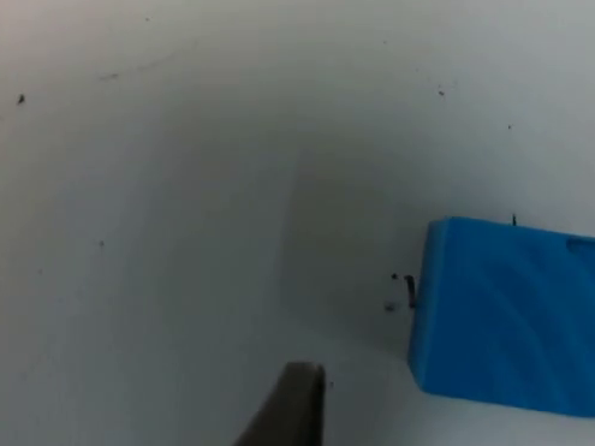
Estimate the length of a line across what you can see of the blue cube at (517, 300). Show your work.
Physical size ≈ 4.8 cm
Endpoints: (502, 403), (529, 228)
Apparent size = √((529 - 502)² + (403 - 228)²) = 177 px
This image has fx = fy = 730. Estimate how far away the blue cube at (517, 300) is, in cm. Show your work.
Distance from the camera = focal length · physical size / apparent size = 730 · 4.8 / 177 = 19.8 cm
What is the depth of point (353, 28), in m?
0.257
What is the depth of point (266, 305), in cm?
24.6
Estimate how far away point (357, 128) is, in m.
0.253
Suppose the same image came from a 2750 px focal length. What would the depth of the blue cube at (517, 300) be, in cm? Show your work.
Distance from the camera = focal length · physical size / apparent size = 2750 · 4.8 / 177 = 74.6 cm
